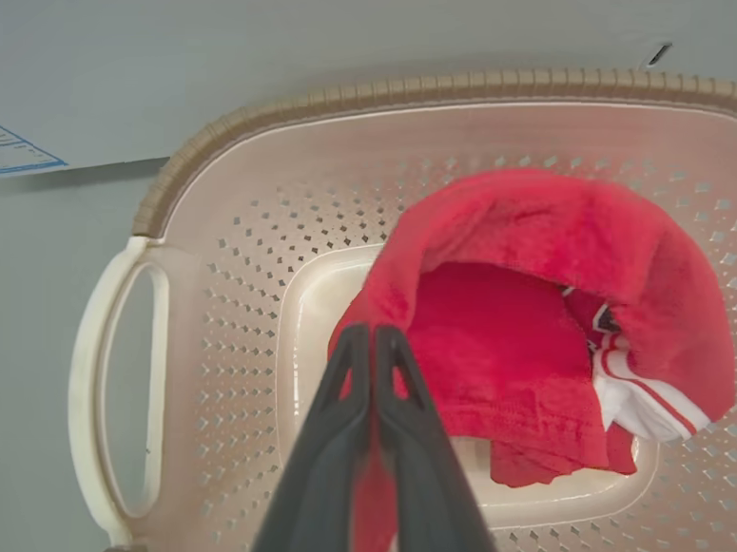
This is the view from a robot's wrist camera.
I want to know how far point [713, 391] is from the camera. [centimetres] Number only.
18.0
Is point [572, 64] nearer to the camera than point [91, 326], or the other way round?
point [91, 326]
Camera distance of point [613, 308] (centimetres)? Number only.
17.5
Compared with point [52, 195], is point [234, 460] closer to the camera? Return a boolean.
True
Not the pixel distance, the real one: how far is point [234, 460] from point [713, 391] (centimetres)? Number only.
21.5
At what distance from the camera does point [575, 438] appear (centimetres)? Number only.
19.2
